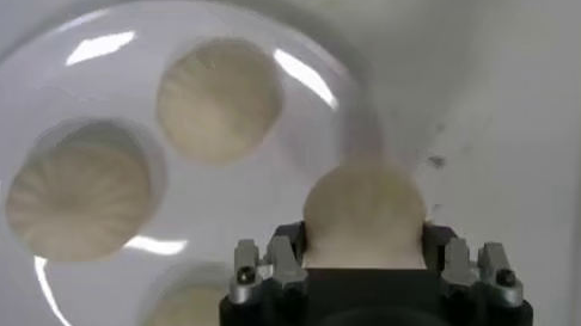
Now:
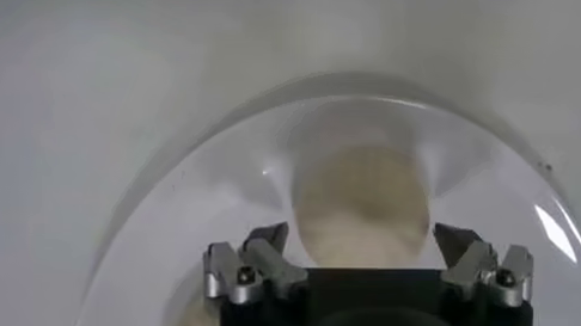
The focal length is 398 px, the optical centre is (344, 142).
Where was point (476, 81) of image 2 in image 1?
[348, 22]
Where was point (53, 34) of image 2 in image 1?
out of view
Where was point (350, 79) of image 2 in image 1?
out of view
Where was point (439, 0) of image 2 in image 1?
out of view
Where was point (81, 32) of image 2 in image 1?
out of view
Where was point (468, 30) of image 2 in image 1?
out of view
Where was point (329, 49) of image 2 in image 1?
out of view
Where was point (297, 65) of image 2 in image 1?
out of view
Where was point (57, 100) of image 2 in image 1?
out of view
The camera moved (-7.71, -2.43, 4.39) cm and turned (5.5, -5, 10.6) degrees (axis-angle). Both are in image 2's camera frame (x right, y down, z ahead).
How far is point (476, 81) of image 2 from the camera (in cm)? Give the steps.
Match in image 1: (348, 22)
Lens distortion: small
With the camera's turn undone = (348, 22) rotated by (-5.5, 5, -10.6) degrees = (364, 60)
Parallax in x = 364 − 476 = -112 px
Pixels from centre = 364 − 344 = 20 px
Depth = (focal length × move right − pixels from centre × move ahead) ÷ parallax = (398 × (-7.71) − 20 × 4.39) ÷ (-112) = (-3068.58 − 87.8) ÷ (-112) = -3156.38 ÷ (-112) = 28.2 cm
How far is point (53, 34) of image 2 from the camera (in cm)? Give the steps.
Match in image 1: out of view, so can't triangulate
Estimated depth ≈ 25.4 cm
